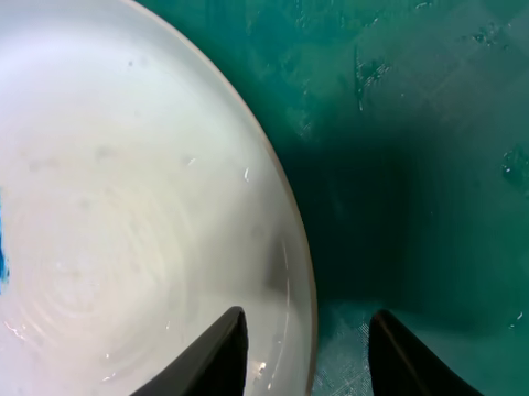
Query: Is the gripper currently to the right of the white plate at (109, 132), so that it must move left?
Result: Yes.
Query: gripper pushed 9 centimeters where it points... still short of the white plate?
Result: No.
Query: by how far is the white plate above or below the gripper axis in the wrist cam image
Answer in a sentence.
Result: Offset is 4.3 centimeters up.
